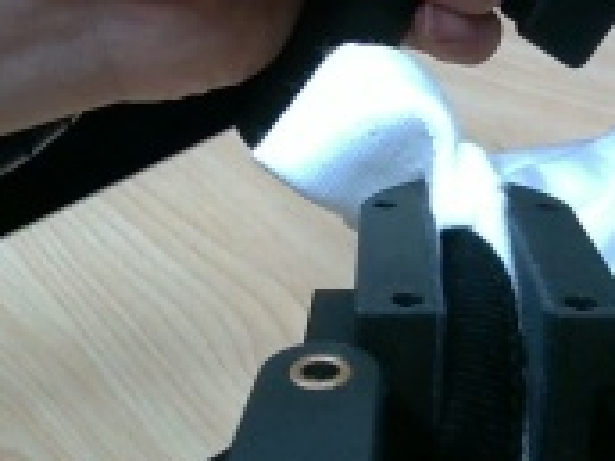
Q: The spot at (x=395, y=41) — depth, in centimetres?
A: 17.1 centimetres from the camera.
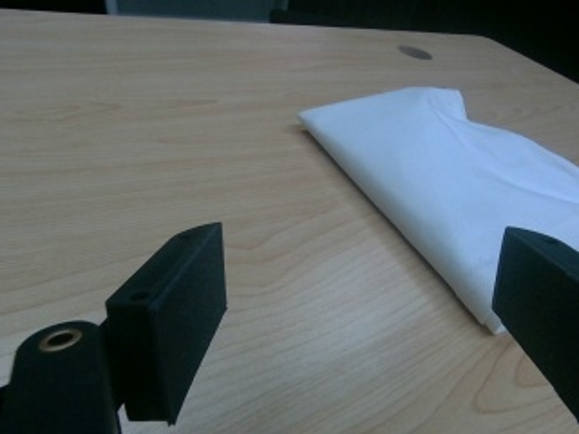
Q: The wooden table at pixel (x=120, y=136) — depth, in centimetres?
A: 26.6 centimetres from the camera.
